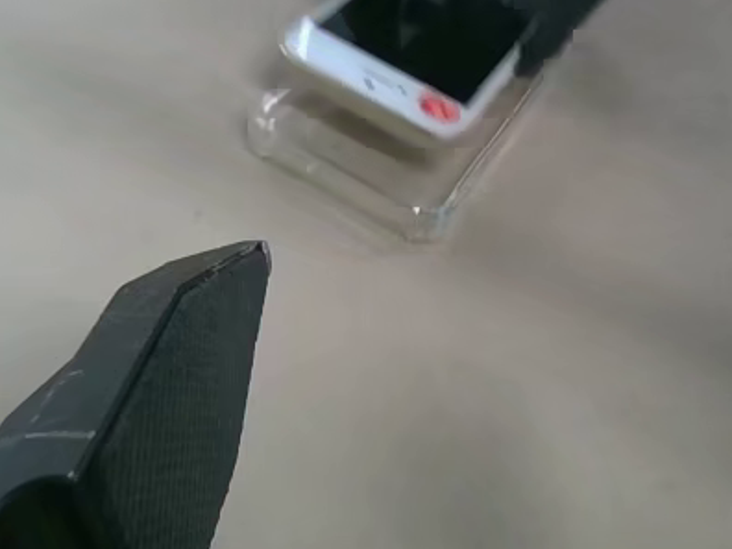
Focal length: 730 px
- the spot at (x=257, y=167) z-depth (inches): 7
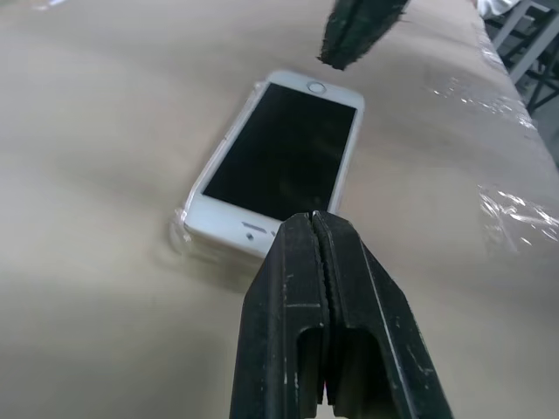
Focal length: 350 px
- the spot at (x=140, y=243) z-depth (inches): 5
